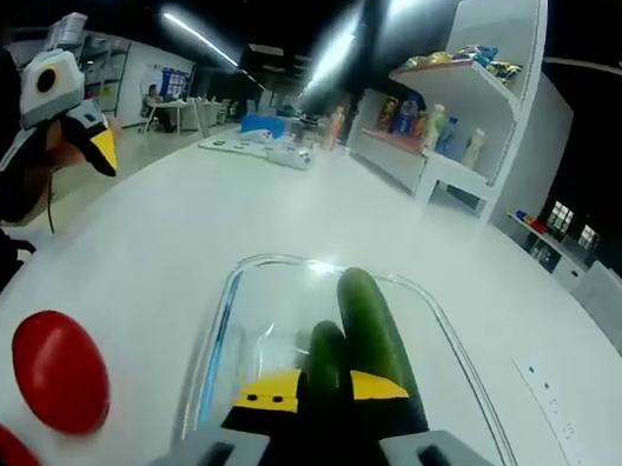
**depth check: the spot at (x=118, y=206) vs the spot at (x=190, y=328), which is farther
A. the spot at (x=190, y=328)
B. the spot at (x=118, y=206)**
B

**Give an estimate of the distance between the spot at (x=190, y=328) and the spot at (x=321, y=230).
A. 34.2 cm
B. 17.1 cm
C. 24.2 cm
D. 48.3 cm**
C

**Work out how far the spot at (x=177, y=134) is from the camera's viewpoint.
A. 504.2 cm
B. 1009.2 cm**
A

**From the camera's point of view, which is nearer: the spot at (x=365, y=293) or the spot at (x=230, y=255)?
A. the spot at (x=365, y=293)
B. the spot at (x=230, y=255)**
A

**Taking 8 cm as the threshold, is the spot at (x=157, y=305) beyond it from the camera?
A. Yes
B. No**
A

**Judge whether the spot at (x=321, y=230) lies more than 70 cm away from the camera.
A. No
B. Yes**
A

